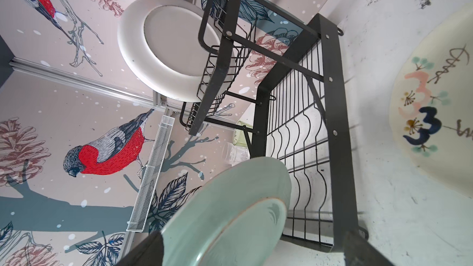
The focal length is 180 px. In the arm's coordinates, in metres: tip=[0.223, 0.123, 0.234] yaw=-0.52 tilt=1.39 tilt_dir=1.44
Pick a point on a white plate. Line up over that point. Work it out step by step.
White plate: pixel (164, 54)
Spot straight below the gripper: (467, 258)
Error right in the picture ~ -0.108 m
Error up in the picture ~ 0.267 m
Picture right, in the arm's axes = (cos(yaw), sin(yaw)) = (cos(-0.52), sin(-0.52)) = (0.868, -0.497)
Picture up, in the arm's axes = (-sin(yaw), cos(yaw)) = (0.497, 0.868)
Move = error right * picture right + error up * picture up = -0.108 * (0.868, -0.497) + 0.267 * (0.497, 0.868) = (0.039, 0.285) m
Goal = tip + move = (0.223, 0.123) + (0.039, 0.285) = (0.262, 0.408) m
Length of the move = sqrt(0.039**2 + 0.285**2) = 0.288 m
Lined up to begin with (within 0.02 m)? 0.288 >= 0.02, so no
